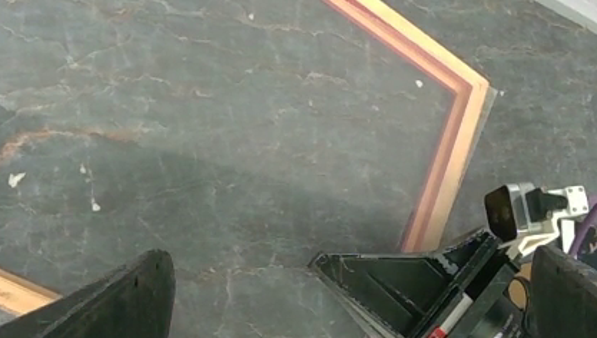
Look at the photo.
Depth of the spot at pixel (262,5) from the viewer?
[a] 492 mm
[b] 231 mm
[a] 492 mm
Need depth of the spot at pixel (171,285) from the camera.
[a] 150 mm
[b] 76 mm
[a] 150 mm
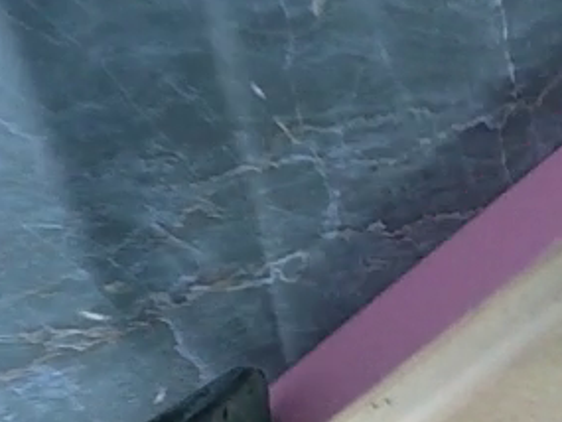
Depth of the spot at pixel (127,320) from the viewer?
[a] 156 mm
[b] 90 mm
[a] 156 mm
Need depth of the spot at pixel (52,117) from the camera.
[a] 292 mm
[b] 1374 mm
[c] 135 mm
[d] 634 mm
[c] 135 mm
